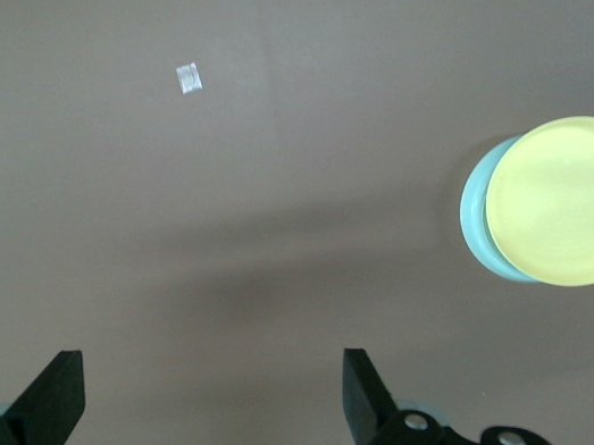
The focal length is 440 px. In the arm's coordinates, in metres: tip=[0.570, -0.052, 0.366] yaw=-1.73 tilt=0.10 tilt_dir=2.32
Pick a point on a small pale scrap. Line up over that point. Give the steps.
Small pale scrap: at (190, 83)
Where the gripper would land: (251, 194)
Gap right in the image ≈ -0.069 m
Gap up in the image ≈ 0.131 m
Image right, in the arm's axes = (cos(yaw), sin(yaw)) = (cos(-1.73), sin(-1.73)) = (-0.159, -0.987)
Image up, in the arm's axes = (-sin(yaw), cos(yaw)) = (0.987, -0.159)
Move = gap right · image right + gap up · image up = -0.069 · (-0.159, -0.987) + 0.131 · (0.987, -0.159) = (0.140, 0.047) m
New position = tip + move = (0.570, -0.052) + (0.140, 0.047) = (0.710, -0.005) m
Length of the move = √(0.140² + 0.047²) = 0.148 m
Already lined up (within 0.02 m)? 0.148 ≥ 0.02, so no
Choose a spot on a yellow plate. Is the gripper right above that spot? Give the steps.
Yellow plate: at (544, 191)
Where the gripper would land: (251, 194)
Gap right in the image ≈ 0.308 m
Gap up in the image ≈ 0.009 m
Image right, in the arm's axes = (cos(yaw), sin(yaw)) = (cos(-1.73), sin(-1.73)) = (-0.159, -0.987)
Image up, in the arm's axes = (-sin(yaw), cos(yaw)) = (0.987, -0.159)
Move = gap right · image right + gap up · image up = 0.308 · (-0.159, -0.987) + 0.009 · (0.987, -0.159) = (-0.040, -0.305) m
New position = tip + move = (0.570, -0.052) + (-0.040, -0.305) = (0.530, -0.357) m
Length of the move = √((-0.040)² + (-0.305)²) = 0.308 m
Lined up (within 0.02 m)? 0.308 ≥ 0.02, so no
